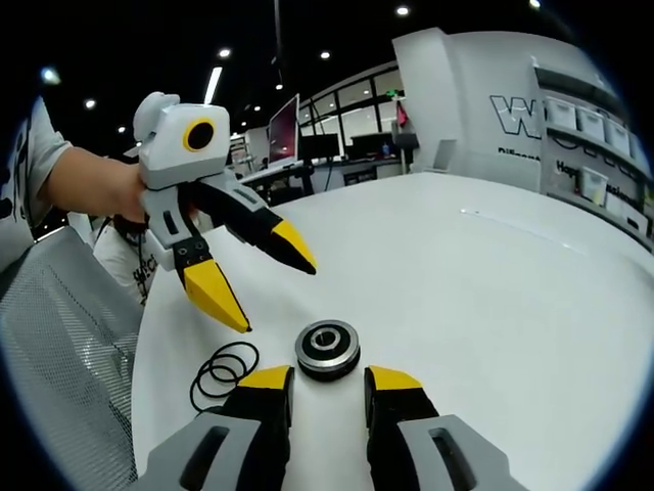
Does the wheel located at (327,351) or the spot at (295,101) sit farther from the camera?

the spot at (295,101)

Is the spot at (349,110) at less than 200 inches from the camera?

yes

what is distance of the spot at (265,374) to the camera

3.7 inches

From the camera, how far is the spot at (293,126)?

24.0 inches

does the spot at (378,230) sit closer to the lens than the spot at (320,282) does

no

